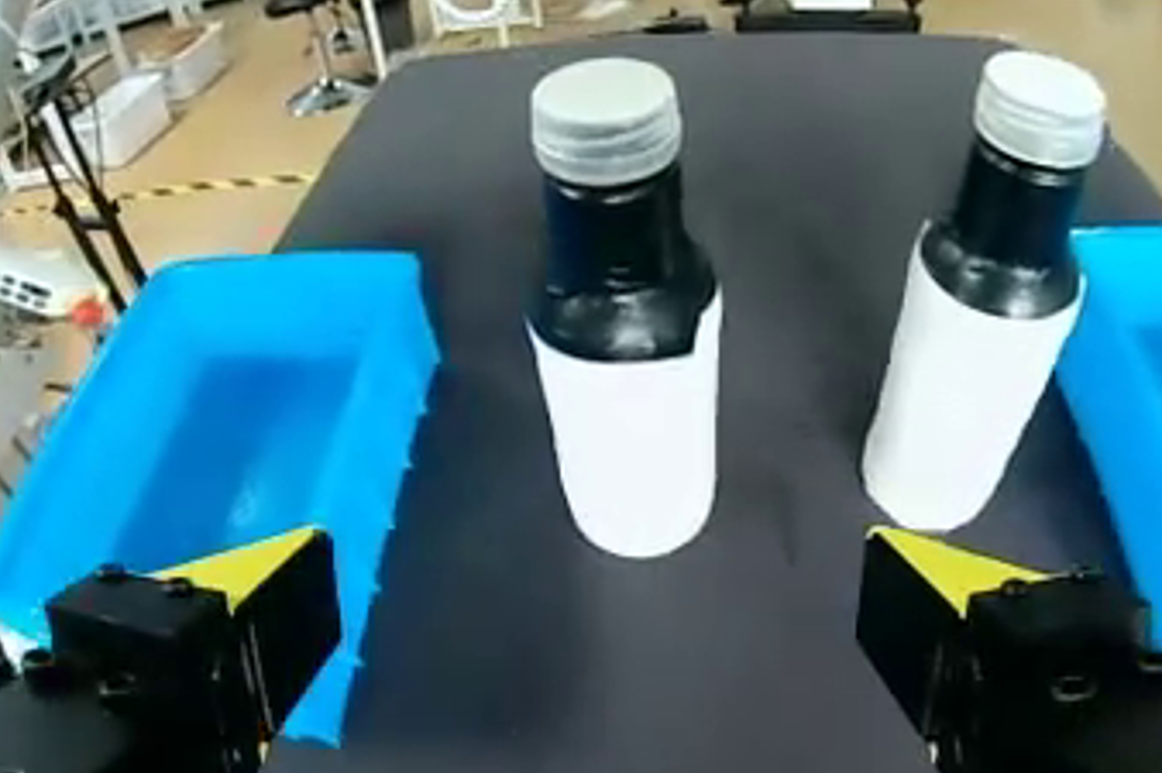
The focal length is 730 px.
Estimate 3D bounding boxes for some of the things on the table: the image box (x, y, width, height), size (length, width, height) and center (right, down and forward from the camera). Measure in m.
- black bottle: [529, 58, 193, 502]; [0.047, 0.046, 0.197]; [0.018, 0.001, 0.239] m

